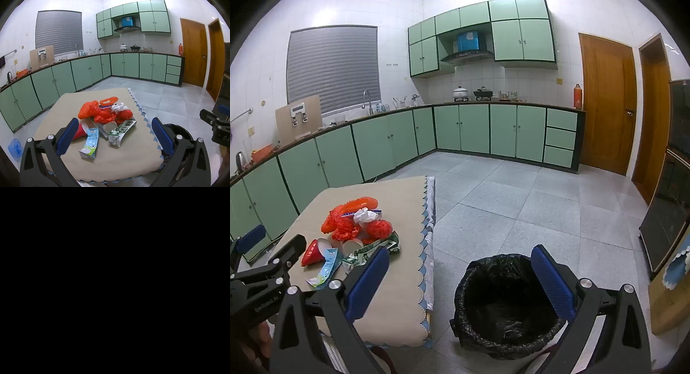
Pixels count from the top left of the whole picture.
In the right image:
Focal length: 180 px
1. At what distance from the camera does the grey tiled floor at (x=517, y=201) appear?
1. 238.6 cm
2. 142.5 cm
2.
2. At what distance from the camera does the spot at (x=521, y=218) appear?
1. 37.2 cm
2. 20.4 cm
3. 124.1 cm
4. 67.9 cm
3.
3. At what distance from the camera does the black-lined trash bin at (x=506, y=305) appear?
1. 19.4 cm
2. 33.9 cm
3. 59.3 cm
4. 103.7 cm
3.
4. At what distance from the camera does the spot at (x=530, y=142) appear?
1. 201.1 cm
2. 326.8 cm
1.
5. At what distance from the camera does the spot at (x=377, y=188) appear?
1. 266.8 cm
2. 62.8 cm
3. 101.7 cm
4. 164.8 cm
2.
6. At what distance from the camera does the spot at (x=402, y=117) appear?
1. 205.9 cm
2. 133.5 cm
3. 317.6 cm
1.
